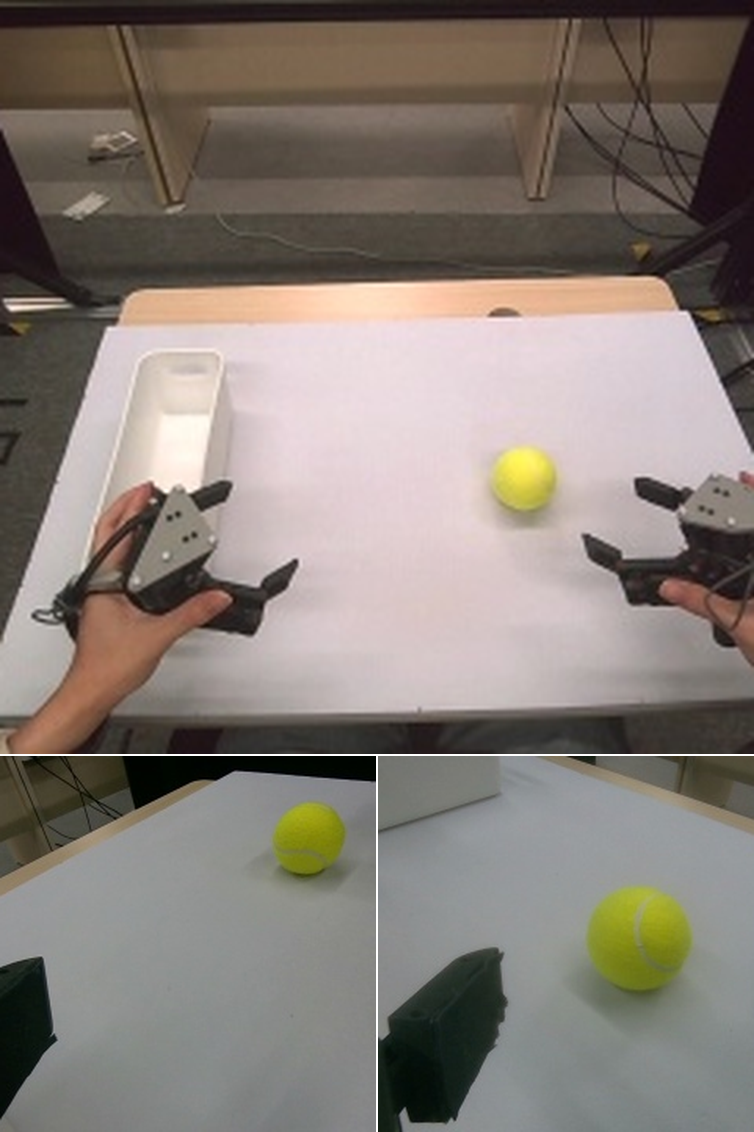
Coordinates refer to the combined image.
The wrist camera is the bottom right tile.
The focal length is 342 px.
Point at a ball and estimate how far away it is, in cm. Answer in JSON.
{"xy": [642, 940], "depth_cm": 19.5}
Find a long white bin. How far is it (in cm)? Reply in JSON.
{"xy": [380, 794], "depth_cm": 35.5}
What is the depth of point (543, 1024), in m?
0.216
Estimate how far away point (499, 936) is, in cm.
27.0
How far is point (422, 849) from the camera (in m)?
0.356
